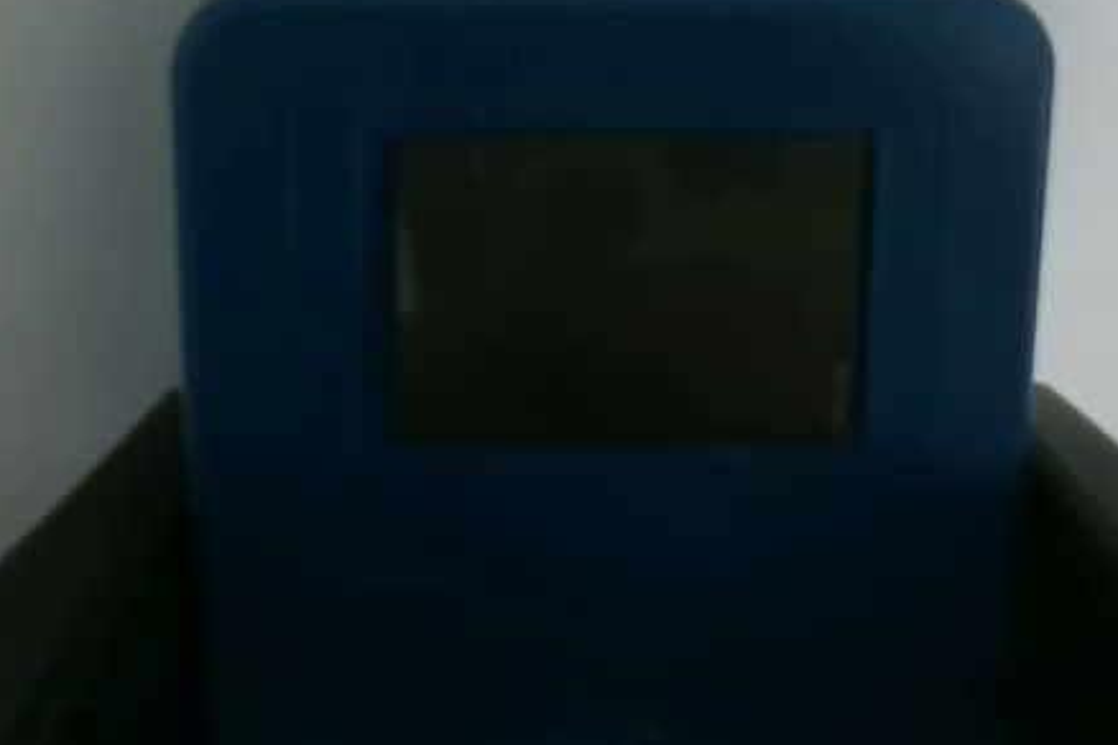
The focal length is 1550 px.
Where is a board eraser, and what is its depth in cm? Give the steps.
Position in the image: (611, 353)
Opposite edges: (187, 335), (1032, 335)
Span in the image = 1032 - 187 = 845 px
Physical span ≈ 5.4 cm
Depth = focal length × physical span / span in the image = 1550 × 5.4 / 845 = 9.9 cm
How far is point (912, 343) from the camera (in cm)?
10.0
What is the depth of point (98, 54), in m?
0.132
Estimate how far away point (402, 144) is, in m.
0.096
